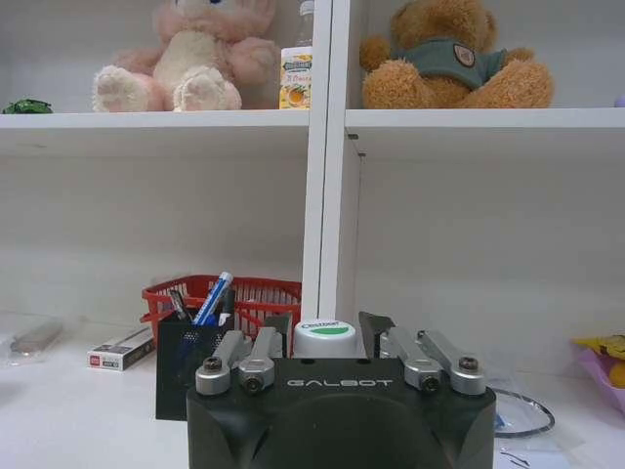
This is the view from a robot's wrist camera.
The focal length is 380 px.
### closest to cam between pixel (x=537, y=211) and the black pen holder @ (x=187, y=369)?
the black pen holder @ (x=187, y=369)

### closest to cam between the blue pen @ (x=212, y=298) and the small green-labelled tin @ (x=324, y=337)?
the small green-labelled tin

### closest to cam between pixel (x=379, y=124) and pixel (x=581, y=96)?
pixel (x=379, y=124)

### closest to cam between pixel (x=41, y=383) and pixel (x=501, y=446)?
pixel (x=501, y=446)

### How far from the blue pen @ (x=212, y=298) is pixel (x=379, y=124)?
about 11.0 in

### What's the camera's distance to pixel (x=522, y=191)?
about 22.8 in

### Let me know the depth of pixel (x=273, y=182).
about 26.0 in

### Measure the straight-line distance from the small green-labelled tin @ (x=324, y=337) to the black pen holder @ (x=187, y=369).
about 11.2 in

